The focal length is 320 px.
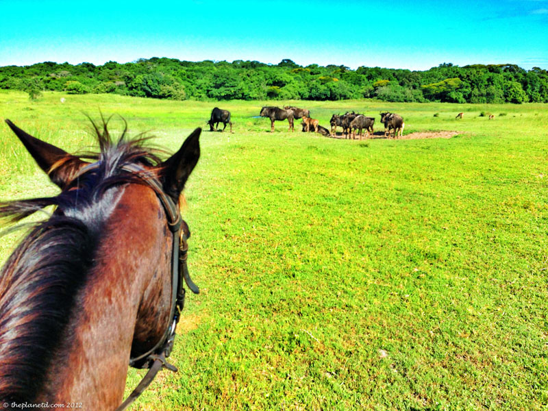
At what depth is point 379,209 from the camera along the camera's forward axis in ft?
28.5

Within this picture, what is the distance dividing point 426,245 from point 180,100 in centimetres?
5724

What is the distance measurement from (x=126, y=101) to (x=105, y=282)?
183ft

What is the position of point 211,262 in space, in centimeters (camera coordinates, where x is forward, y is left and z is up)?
(602, 117, -105)

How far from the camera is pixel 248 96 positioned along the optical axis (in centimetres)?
6162

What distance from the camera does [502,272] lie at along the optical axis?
5.71 metres

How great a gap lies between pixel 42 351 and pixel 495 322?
206 inches

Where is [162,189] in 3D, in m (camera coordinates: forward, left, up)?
(1.46, 0.51, 0.07)

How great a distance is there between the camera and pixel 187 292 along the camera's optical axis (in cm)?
519

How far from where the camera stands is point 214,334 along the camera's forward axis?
4.20 meters

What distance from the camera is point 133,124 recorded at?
25.9 metres

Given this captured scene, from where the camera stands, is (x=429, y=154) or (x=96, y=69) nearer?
(x=429, y=154)

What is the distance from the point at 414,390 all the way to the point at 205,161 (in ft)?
40.2

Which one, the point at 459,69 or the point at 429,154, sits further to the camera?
the point at 459,69

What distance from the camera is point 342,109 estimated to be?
46.6m

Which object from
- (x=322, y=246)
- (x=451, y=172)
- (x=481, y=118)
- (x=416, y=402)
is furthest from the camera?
(x=481, y=118)

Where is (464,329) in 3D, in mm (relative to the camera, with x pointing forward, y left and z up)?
(4301, -2541, -1656)

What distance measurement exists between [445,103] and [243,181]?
54717 millimetres

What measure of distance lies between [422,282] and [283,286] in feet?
7.64

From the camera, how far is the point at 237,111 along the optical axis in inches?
1734

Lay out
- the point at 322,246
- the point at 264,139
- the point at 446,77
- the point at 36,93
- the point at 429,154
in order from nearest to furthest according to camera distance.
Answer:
the point at 322,246, the point at 429,154, the point at 264,139, the point at 36,93, the point at 446,77

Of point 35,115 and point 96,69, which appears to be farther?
point 96,69

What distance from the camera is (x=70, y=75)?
223 feet
